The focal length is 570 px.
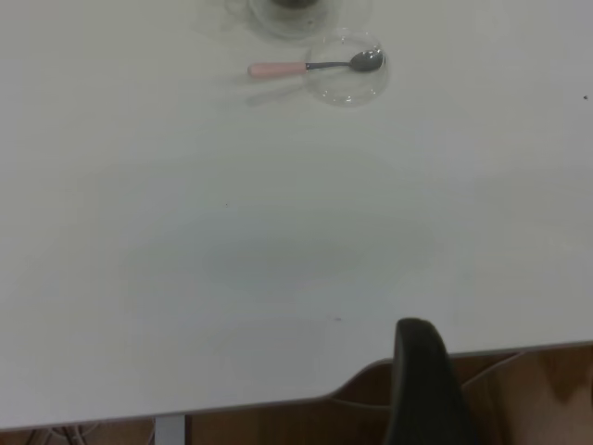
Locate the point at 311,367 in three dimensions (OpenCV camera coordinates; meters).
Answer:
(0.007, 0.113, 0.461)

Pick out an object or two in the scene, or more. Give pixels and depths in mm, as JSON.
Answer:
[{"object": "spoon", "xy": [306, 68], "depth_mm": 577}, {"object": "lid", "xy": [346, 79], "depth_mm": 578}]

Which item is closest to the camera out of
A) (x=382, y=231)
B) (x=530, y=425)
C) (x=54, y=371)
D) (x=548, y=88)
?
(x=54, y=371)

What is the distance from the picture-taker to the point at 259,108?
0.564 m

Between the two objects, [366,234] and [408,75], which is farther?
[408,75]

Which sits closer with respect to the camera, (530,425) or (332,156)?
(332,156)

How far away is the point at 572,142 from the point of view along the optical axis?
0.548 metres

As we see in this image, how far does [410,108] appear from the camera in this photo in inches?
22.21

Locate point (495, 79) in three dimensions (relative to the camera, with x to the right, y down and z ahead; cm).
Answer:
(19.4, -15.2, 57.8)

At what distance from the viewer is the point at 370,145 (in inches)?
21.53

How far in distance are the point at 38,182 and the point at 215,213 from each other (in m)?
0.167

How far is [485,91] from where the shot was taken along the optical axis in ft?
1.876

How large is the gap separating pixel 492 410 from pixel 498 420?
0.023 m

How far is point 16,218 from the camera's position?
1.682ft

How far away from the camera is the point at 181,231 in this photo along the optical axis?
509 millimetres

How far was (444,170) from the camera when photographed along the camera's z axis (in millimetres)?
536

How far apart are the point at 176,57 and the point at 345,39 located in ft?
0.577

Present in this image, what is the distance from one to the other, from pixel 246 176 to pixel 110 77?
18.0 cm
